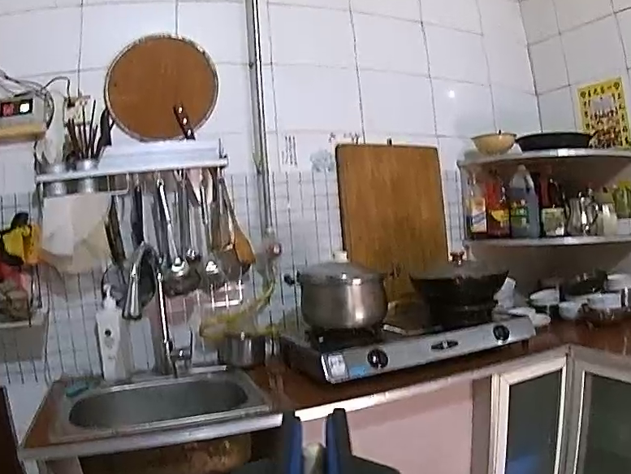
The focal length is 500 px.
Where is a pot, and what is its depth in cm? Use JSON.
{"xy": [342, 296], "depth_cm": 131.9}
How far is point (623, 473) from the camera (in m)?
1.225
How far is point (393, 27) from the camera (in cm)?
176.0
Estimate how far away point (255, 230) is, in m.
1.609
